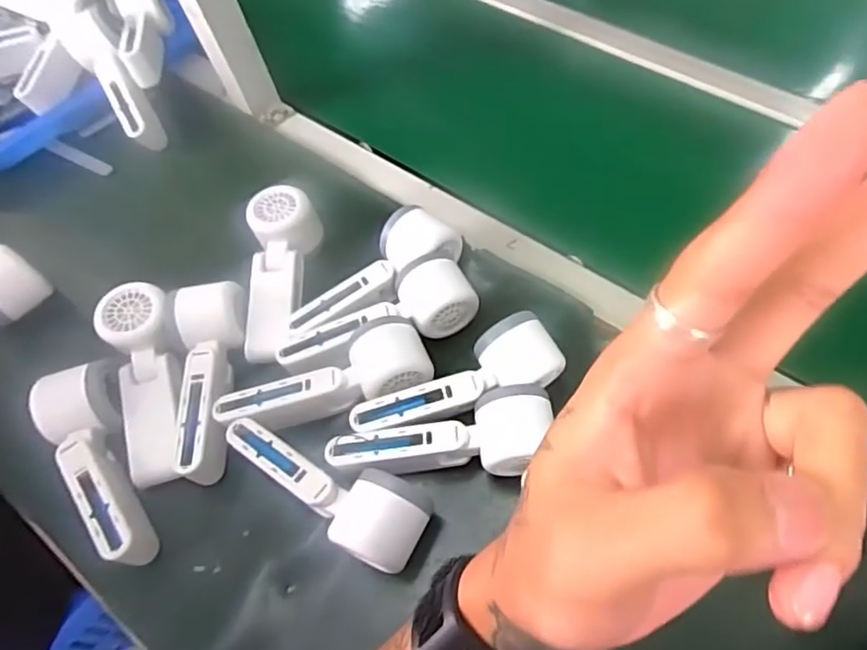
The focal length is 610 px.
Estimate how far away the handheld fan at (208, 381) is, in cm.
49.4
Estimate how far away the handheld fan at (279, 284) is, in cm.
56.3
